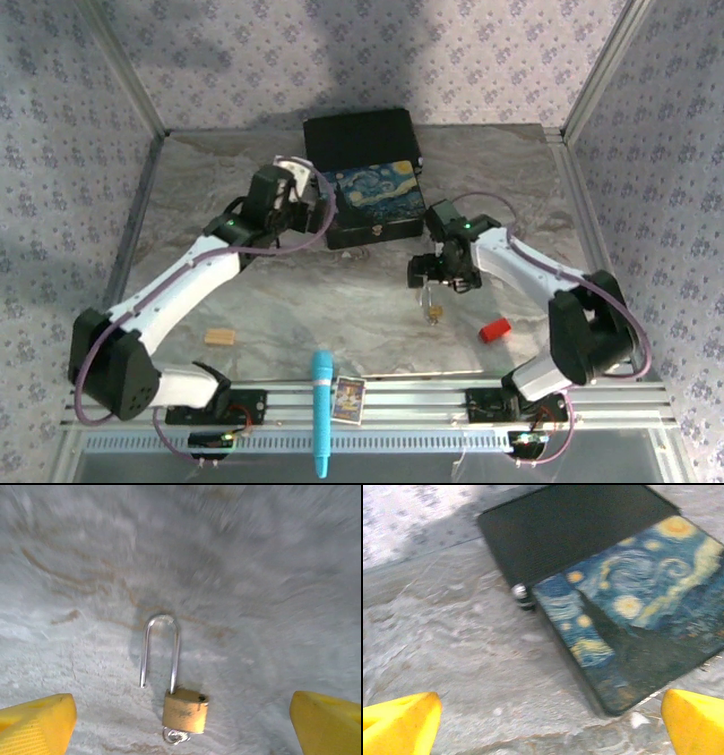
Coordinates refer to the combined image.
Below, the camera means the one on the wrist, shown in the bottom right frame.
How far to go forward till I'm level with the silver latch at (519, 591)?
0.227 m
Measure the sideways offset of the silver latch at (519, 591) from the jaws.
0.041 m to the left
